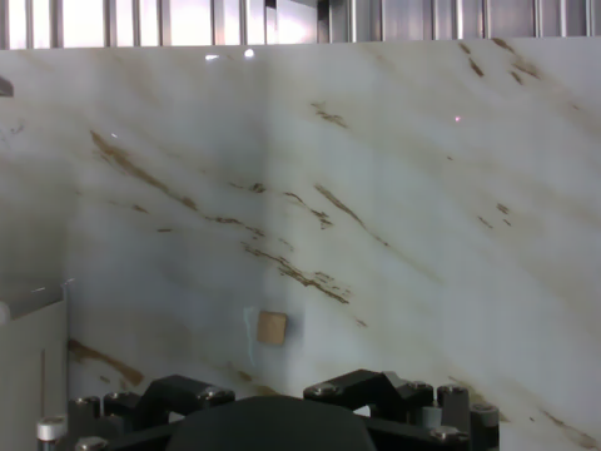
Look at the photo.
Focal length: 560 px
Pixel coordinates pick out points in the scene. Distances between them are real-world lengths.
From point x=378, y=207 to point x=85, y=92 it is 236 millimeters.
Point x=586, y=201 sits 439 millimeters from the camera.
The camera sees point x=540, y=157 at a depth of 436 millimeters.
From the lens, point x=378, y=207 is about 430 millimeters away.
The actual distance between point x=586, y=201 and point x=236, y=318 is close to 280 millimeters.
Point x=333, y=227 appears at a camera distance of 428 millimeters.
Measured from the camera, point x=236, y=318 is 425 millimeters away.
